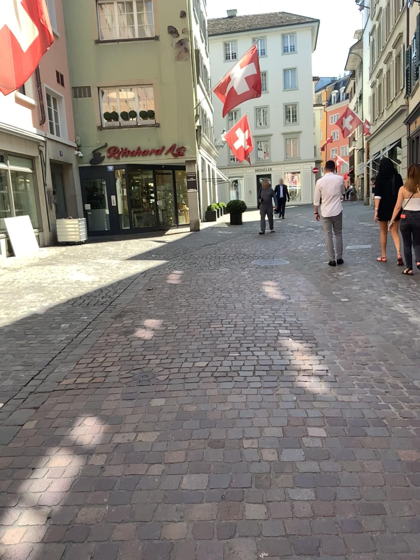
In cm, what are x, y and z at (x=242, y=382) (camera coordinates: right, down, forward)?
(22, 73, 329)

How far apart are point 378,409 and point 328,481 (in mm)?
841

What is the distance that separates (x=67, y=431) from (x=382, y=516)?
1762 millimetres

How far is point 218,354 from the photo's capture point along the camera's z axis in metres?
3.88

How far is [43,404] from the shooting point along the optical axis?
316 centimetres

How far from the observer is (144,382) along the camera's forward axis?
3395 millimetres

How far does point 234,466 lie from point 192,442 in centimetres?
33

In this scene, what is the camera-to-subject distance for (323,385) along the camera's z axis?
3.20 metres

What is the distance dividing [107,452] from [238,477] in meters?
0.73

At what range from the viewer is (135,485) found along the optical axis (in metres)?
2.18

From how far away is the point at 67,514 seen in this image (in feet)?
6.61

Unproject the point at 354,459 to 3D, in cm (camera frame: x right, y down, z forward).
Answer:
(71, 89, 231)

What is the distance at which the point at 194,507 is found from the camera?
78.9 inches

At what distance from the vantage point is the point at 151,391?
3234 mm

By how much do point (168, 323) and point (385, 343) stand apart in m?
2.11

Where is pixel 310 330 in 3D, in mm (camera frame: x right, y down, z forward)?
(944, 492, 4434)

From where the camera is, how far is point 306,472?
2.22 m
